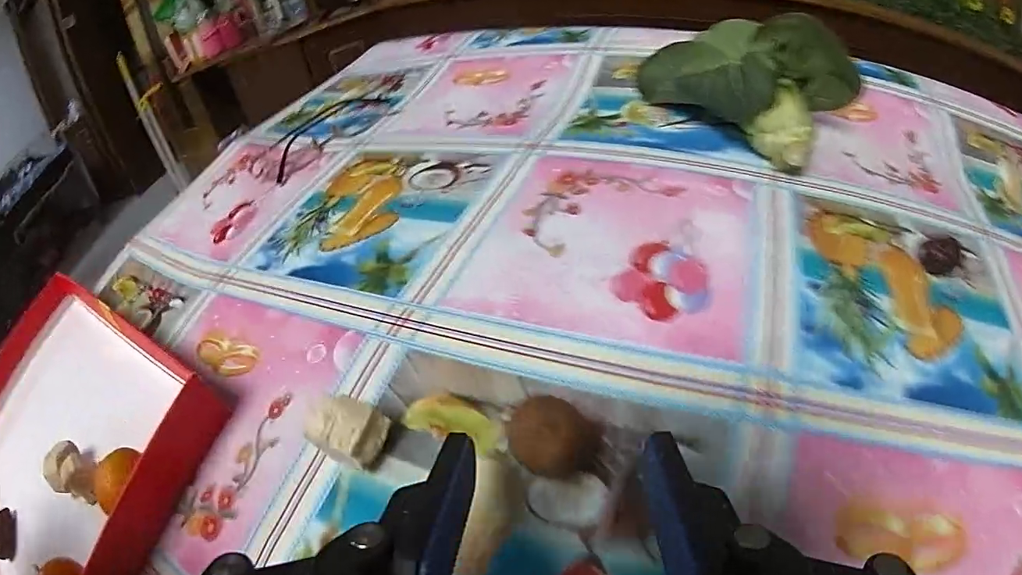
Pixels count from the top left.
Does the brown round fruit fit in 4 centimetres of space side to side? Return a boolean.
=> true
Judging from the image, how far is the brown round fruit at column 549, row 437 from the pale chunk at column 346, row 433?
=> 6.4 centimetres
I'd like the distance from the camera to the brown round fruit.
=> 13.0 centimetres
